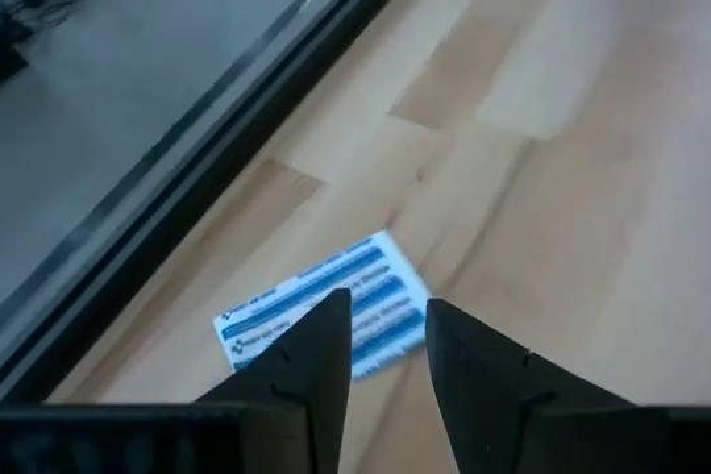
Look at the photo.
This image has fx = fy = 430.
Input: Does reaching the black frame rail @ (x=171, y=198) mean moving the hand left or right?
Output: Should be left.
Input: Along the approach direction, how far must the gripper still advance to reach the blue-and-white striped packet @ (x=371, y=279)?
Output: 3.0 inches or so.
Input: What's the along-axis gap between the gripper tips and the black frame rail @ (x=171, y=198)?
Output: Looks like 4.7 inches.
Input: Are you pointing at the blue-and-white striped packet @ (x=371, y=279) closely enough that the miss is under 0.5 inches?
Output: no
